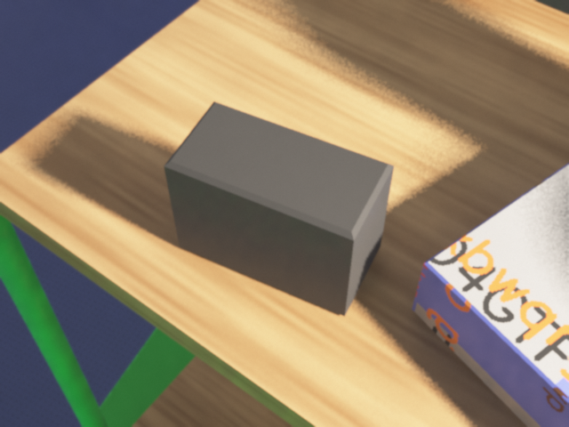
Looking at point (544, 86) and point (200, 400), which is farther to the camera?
point (200, 400)

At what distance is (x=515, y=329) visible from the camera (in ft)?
0.671

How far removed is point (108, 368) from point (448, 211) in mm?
1289

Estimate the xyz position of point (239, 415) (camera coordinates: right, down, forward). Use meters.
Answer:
(-0.029, 0.131, 0.500)

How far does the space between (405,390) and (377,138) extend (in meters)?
0.099

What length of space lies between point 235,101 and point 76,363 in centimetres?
17.2

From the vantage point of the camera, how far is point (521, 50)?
12.29 inches

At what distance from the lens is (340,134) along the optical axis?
28.4cm

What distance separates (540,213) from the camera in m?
0.228

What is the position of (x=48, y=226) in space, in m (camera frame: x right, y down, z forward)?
(-0.079, 0.004, 0.259)

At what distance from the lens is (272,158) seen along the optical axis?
0.220 meters

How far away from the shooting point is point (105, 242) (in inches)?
10.04

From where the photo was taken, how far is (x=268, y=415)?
19.67 inches

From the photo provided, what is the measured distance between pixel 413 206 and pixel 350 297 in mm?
48

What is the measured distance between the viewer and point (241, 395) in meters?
0.508

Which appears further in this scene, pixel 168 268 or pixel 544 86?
pixel 544 86

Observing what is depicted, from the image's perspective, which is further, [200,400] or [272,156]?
[200,400]
